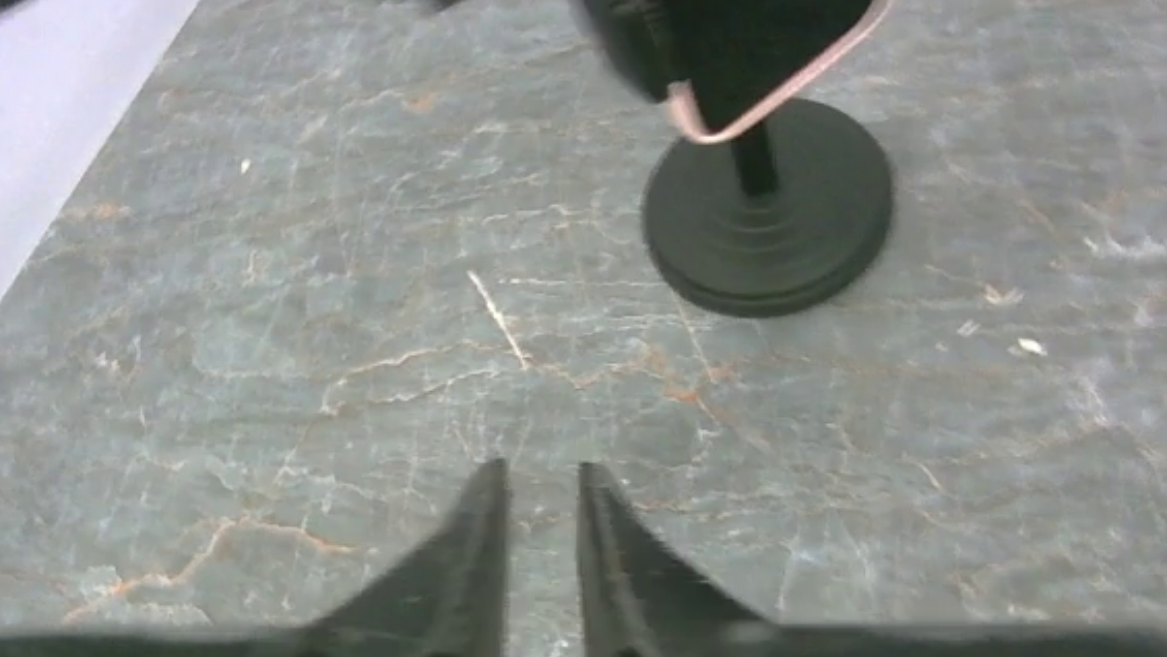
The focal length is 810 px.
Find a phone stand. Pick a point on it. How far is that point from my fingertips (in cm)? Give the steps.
Where the fingertips would meet: pixel (545, 482), depth ≈ 14.9 cm
Phone stand: pixel (767, 213), depth ≈ 34.7 cm
Ahead = object depth − fingertip depth = 34.7 − 14.9 = 19.8 cm
Right of the fingertips ≈ 9.3 cm
Down from the fingertips ≈ -8.8 cm
Distance = √(ahead² + right² + down²) = √(19.8² + 9.3² + (-8.8)²) = 23.6 cm
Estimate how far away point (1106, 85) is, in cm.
34.4
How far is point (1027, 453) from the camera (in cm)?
29.4
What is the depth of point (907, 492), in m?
0.302
